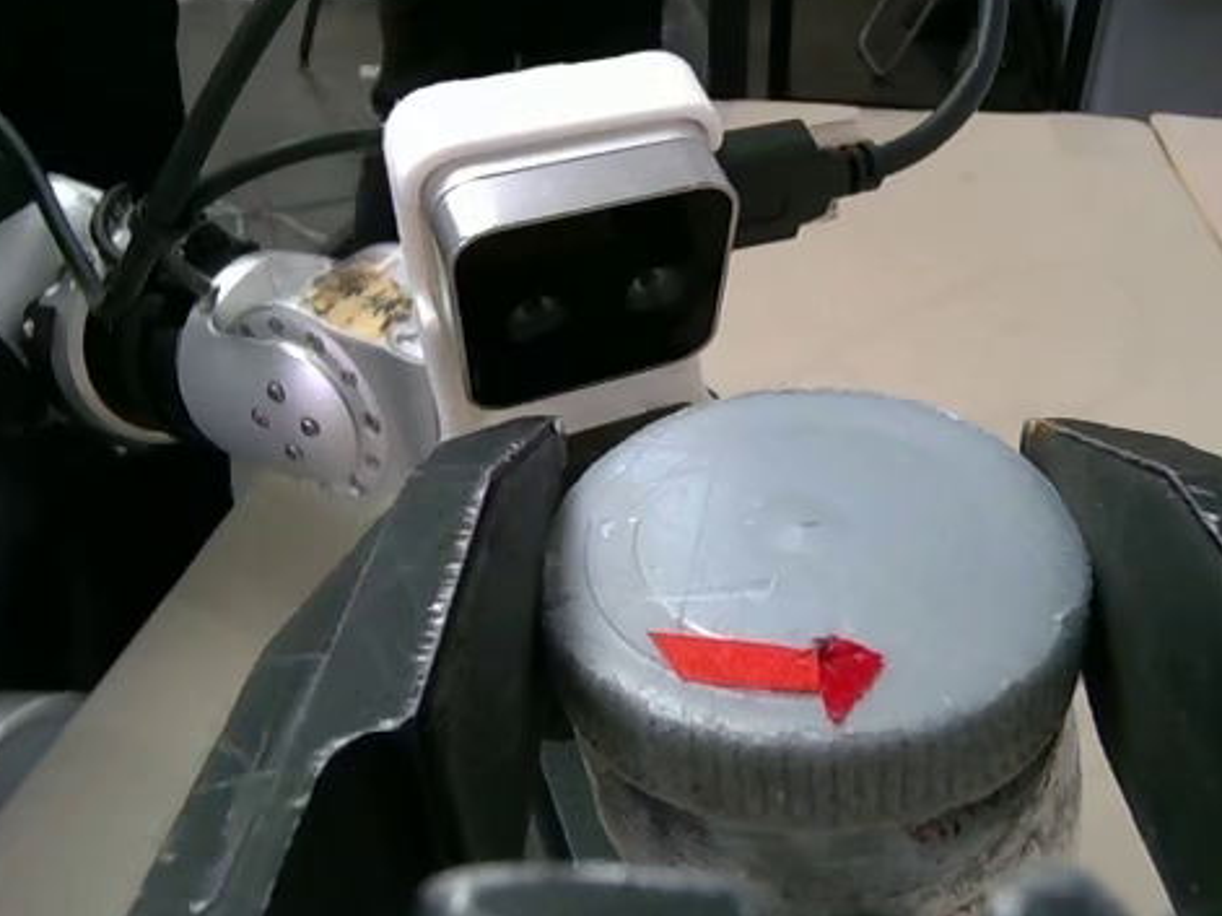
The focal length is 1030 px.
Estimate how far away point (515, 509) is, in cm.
8.2
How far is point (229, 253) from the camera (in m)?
0.27
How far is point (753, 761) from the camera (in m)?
0.07
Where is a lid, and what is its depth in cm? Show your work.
Position in the image: (813, 590)
Edges: (546, 609), (1085, 609)
Size in the image = 1085 - 546 = 539 px
Actual size ~ 4.3 cm
Distance from the camera = focal length * actual size / size in the image = 1030 * 4.3 / 539 = 8.2 cm
